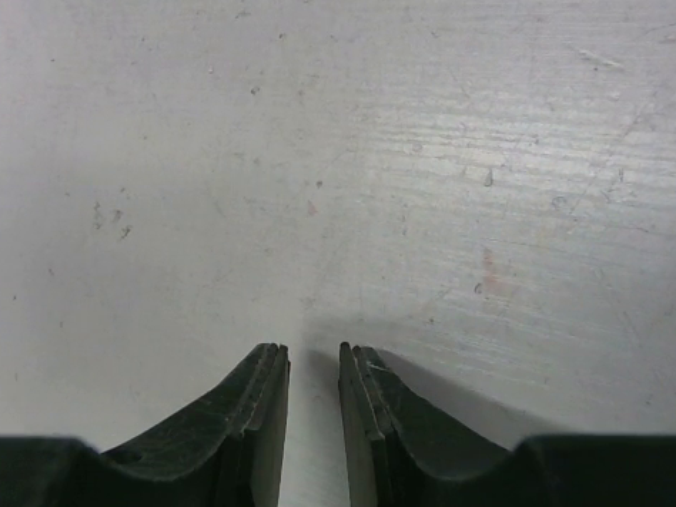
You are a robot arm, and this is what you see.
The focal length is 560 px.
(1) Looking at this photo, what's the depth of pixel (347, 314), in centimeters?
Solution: 15.4 centimeters
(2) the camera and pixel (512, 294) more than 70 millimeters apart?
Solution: Yes
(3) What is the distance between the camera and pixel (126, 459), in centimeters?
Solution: 7.0 centimeters
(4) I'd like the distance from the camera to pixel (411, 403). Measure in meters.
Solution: 0.098 meters
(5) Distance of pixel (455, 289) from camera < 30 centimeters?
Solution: Yes
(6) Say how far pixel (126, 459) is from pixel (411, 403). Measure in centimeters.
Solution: 4.9 centimeters
